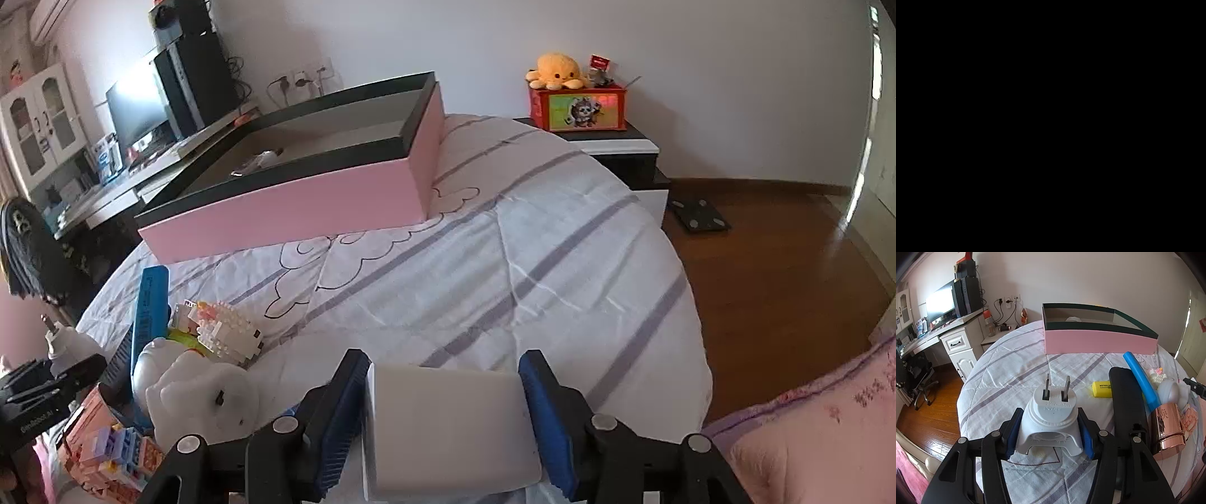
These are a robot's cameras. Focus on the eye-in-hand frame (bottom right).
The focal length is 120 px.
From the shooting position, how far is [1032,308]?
3.619ft

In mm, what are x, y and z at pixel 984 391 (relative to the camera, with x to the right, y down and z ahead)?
(-86, 16, 145)

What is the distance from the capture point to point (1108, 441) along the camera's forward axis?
6.4cm

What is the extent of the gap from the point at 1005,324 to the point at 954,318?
0.569m

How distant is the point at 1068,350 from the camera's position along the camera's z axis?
0.207 m

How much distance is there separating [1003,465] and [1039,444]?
0.041m

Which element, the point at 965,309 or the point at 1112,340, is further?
the point at 965,309

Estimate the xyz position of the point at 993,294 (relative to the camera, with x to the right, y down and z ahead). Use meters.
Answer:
(-0.578, -0.899, 0.922)

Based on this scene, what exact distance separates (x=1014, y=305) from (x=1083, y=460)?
1346mm

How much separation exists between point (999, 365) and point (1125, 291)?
1683mm

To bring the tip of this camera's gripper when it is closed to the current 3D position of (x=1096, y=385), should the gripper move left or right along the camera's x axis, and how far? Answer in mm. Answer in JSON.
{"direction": "right", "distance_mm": 59}

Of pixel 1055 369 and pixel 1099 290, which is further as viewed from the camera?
pixel 1099 290

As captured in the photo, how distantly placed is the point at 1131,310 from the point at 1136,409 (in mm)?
1729

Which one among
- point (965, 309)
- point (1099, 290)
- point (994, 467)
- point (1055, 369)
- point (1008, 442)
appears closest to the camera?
point (994, 467)

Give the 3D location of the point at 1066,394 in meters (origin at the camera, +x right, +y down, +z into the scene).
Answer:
(0.012, 0.010, 0.081)

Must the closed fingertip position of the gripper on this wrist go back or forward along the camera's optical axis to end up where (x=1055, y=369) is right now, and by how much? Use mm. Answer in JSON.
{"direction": "forward", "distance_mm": 45}

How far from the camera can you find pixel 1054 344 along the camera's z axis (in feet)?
0.648

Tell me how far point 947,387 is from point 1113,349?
1.707 meters

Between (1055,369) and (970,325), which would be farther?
(970,325)

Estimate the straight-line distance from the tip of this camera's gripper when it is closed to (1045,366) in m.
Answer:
0.075

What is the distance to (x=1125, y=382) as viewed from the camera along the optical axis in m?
0.122

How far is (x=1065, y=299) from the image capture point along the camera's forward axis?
1.061m

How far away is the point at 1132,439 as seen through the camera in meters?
0.060

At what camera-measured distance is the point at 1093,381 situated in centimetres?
15.5

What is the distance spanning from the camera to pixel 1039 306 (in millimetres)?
1096

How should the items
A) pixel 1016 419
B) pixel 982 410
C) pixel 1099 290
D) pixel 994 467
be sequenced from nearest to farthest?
pixel 994 467, pixel 1016 419, pixel 982 410, pixel 1099 290

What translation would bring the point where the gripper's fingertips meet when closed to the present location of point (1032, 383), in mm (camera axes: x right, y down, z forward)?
(-20, -30, 25)
